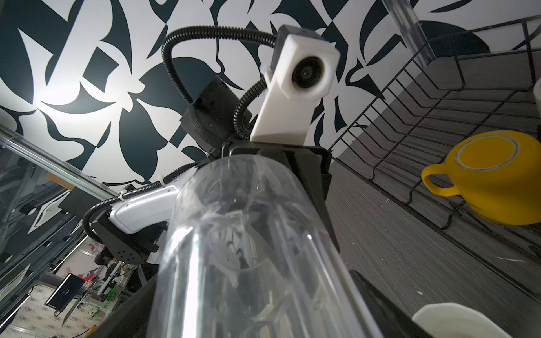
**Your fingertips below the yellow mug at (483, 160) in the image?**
yes

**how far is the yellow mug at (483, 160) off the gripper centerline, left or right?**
right by 26.1 cm

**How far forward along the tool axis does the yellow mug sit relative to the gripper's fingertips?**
approx. 14.4 cm

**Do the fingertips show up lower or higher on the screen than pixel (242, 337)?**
higher

